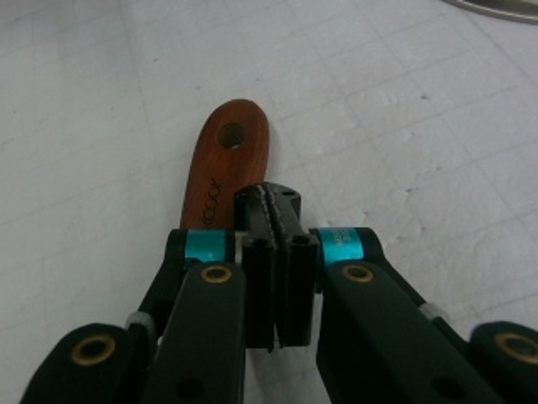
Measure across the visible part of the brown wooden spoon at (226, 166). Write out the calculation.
Real size ≈ 2.1 cm
Edge pixels: (191, 158), (264, 175)
Size in pixels = √((264 − 191)² + (175 − 158)²) = 75 px
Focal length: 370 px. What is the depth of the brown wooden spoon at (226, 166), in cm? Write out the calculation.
Depth = focal length × real size ÷ size in pixels = 370 × 2.1 ÷ 75 = 10.4 cm
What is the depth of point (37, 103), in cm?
16.4
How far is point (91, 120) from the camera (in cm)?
15.2
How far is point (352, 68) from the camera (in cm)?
13.4
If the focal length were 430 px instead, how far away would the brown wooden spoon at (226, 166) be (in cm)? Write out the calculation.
Depth = focal length × real size ÷ size in pixels = 430 × 2.1 ÷ 75 = 12.0 cm
